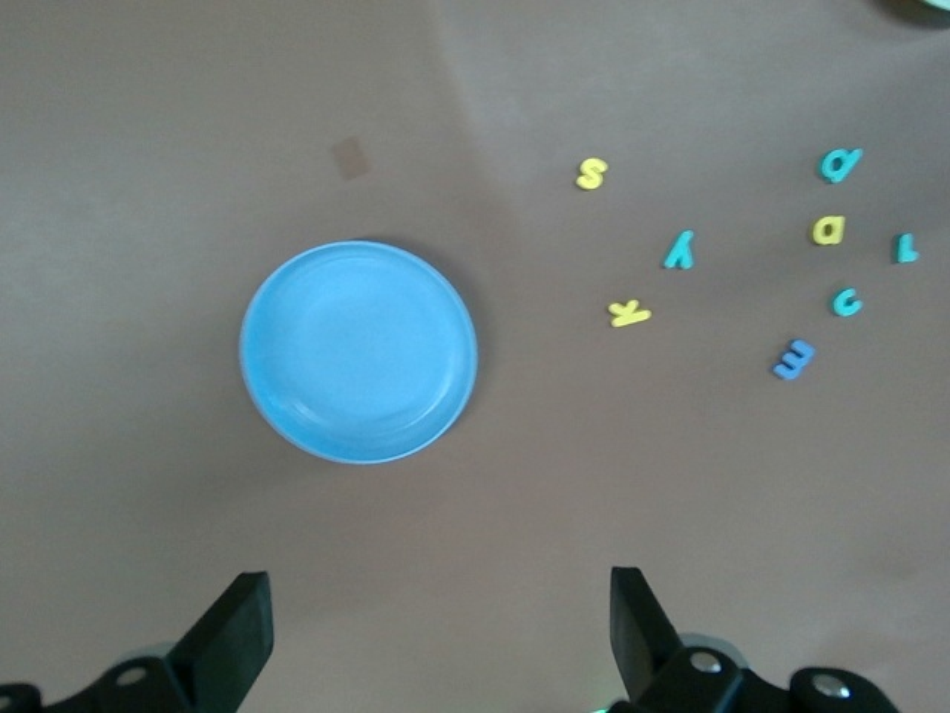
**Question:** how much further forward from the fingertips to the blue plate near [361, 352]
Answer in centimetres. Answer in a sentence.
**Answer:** The gripper's remaining advance to be level with the blue plate near [361, 352] is 35.0 cm.

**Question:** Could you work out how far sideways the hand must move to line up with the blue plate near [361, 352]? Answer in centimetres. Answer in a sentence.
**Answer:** Taken left-right from the claw, the blue plate near [361, 352] is located 9.5 cm left.

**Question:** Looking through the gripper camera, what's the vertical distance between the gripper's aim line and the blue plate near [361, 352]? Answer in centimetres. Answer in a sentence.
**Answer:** Seen from the wrist camera, the blue plate near [361, 352] sits off the gripper axis vertically, at 4.1 cm up.

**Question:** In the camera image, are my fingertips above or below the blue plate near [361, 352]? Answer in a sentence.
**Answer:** The fingertips appear below the blue plate near [361, 352] in the camera image.

